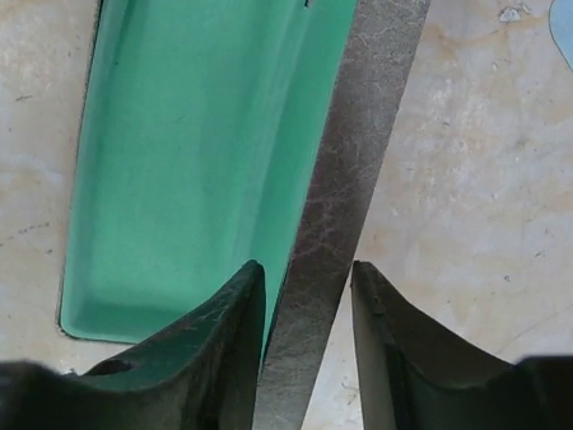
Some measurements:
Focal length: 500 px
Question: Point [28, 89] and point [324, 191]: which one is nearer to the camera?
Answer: point [324, 191]

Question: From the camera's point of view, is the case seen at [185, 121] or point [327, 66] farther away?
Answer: case seen at [185, 121]

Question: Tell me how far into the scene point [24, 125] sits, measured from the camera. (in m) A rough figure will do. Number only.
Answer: 0.20

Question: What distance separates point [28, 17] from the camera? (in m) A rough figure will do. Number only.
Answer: 0.18

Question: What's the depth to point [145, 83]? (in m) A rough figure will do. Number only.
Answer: 0.19

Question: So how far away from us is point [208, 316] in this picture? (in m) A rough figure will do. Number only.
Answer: 0.10

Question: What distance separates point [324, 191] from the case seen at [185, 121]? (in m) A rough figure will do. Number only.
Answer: 0.09

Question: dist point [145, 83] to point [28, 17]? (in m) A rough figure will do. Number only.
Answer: 0.05

